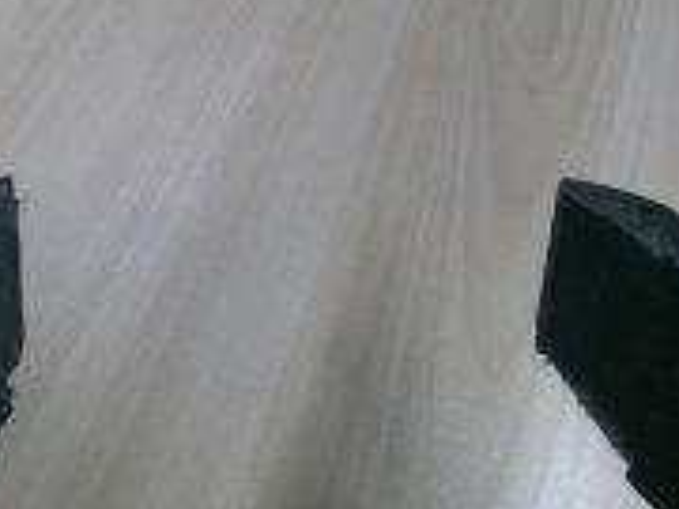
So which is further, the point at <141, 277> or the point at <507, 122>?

the point at <507, 122>

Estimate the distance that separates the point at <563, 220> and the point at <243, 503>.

approximately 0.081 meters

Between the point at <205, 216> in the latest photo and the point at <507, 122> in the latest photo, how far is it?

approximately 0.079 meters

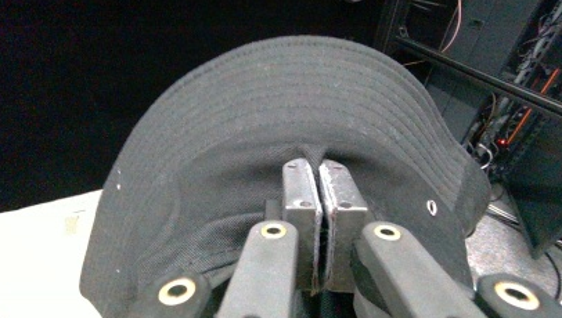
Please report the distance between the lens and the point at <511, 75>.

approximately 1.500 meters

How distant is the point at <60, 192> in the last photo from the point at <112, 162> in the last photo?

approximately 0.216 meters

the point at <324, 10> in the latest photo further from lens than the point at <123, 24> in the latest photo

yes

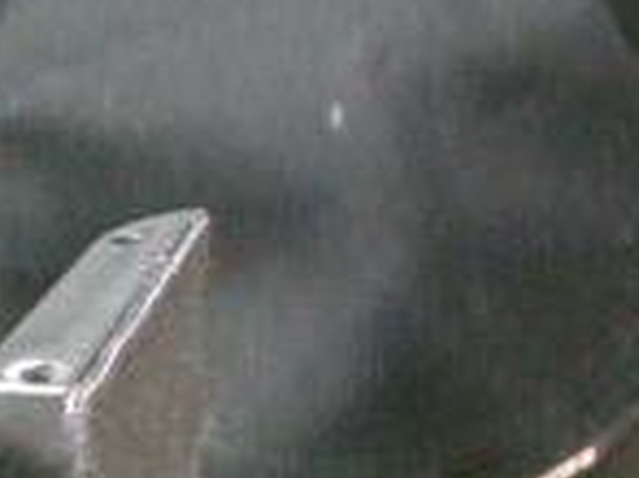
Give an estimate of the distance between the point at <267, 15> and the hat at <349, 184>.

approximately 0.031 meters

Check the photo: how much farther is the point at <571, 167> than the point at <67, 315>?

approximately 0.076 meters

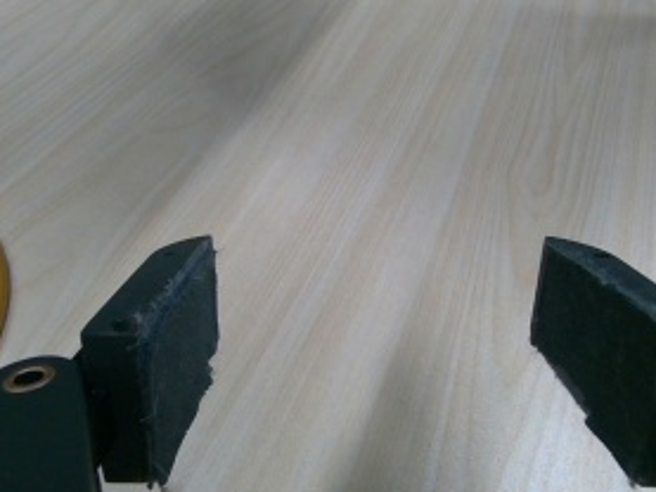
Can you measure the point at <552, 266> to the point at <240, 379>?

approximately 0.112 meters

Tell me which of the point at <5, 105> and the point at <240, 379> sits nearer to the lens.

the point at <240, 379>

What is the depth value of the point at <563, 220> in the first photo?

approximately 0.104 meters

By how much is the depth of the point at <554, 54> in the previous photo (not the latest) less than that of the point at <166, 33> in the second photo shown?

0.808 meters

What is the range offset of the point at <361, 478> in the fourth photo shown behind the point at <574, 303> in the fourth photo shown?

approximately 0.062 meters

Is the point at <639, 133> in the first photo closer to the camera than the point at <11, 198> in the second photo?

yes

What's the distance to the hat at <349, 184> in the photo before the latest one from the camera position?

approximately 0.148 meters

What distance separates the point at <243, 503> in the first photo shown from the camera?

approximately 0.151 meters

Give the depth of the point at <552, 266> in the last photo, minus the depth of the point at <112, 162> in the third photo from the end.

-1.027 meters

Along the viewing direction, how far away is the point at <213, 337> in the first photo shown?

approximately 0.168 meters

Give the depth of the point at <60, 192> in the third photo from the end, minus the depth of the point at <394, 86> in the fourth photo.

0.823 meters

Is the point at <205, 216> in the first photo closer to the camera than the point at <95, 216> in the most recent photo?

yes

